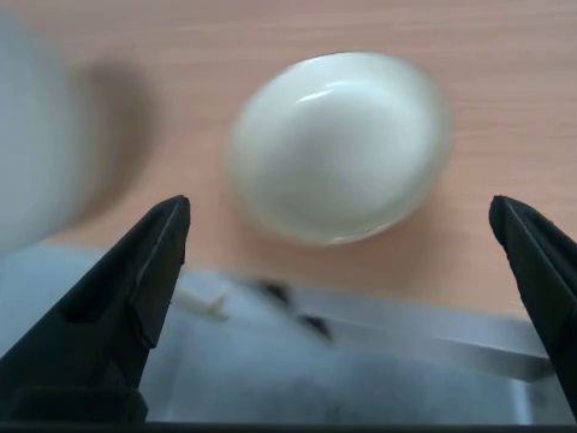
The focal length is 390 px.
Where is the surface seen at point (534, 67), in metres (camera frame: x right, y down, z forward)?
(0.180, -0.109, 0.276)

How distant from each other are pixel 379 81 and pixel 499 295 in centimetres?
16.8

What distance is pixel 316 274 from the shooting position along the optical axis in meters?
0.244

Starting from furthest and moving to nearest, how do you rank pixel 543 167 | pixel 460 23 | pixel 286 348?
pixel 286 348
pixel 460 23
pixel 543 167

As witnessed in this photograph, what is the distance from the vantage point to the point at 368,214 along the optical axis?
25.5 cm

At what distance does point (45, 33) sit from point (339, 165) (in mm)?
436

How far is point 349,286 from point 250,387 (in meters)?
0.862

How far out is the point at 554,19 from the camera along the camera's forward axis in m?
0.293

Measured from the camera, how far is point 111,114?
38.0 centimetres

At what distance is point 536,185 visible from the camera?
0.233 m

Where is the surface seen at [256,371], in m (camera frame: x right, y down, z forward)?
(-0.079, 0.391, 1.002)

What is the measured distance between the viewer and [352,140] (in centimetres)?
28.6

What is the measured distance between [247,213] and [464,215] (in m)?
0.144

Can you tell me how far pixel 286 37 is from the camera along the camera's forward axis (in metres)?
0.367

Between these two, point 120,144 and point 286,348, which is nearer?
point 120,144

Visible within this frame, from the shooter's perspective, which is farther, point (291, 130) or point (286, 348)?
point (286, 348)

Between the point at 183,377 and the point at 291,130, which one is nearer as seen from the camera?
the point at 291,130

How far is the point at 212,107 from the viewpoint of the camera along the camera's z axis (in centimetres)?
34.7

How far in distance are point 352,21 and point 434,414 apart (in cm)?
81.7

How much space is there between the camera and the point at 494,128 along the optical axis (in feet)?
0.853

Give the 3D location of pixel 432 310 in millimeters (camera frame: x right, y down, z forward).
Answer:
(82, 54, 219)

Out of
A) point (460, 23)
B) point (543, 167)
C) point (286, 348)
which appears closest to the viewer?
point (543, 167)

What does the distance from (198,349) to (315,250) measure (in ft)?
3.025
